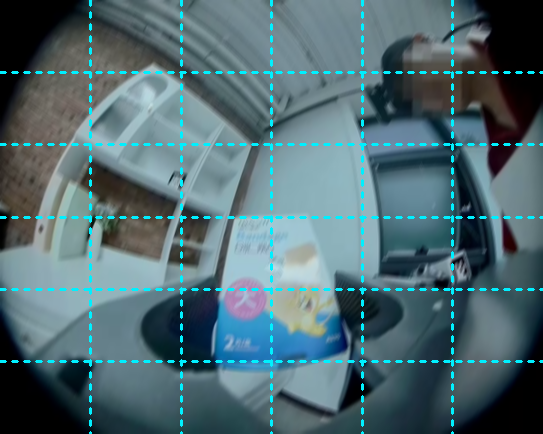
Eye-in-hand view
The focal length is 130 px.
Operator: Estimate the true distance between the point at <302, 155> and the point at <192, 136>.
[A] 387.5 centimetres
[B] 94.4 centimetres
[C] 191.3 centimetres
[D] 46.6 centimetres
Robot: [B] 94.4 centimetres
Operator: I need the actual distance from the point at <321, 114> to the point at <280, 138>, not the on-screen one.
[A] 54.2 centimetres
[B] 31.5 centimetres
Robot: [A] 54.2 centimetres
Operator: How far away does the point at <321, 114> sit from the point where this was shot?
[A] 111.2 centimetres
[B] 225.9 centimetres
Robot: [A] 111.2 centimetres
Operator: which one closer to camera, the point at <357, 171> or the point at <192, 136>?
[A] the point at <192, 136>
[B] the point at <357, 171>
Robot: [B] the point at <357, 171>
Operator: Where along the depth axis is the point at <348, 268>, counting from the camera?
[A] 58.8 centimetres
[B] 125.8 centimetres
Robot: [A] 58.8 centimetres
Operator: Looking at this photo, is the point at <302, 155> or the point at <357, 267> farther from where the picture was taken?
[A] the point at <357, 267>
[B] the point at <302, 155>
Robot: [B] the point at <302, 155>
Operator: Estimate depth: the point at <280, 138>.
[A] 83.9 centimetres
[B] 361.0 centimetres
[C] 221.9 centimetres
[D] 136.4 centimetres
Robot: [D] 136.4 centimetres
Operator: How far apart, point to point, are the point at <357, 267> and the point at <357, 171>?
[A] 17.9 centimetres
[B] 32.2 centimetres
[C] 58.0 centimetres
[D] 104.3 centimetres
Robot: [C] 58.0 centimetres
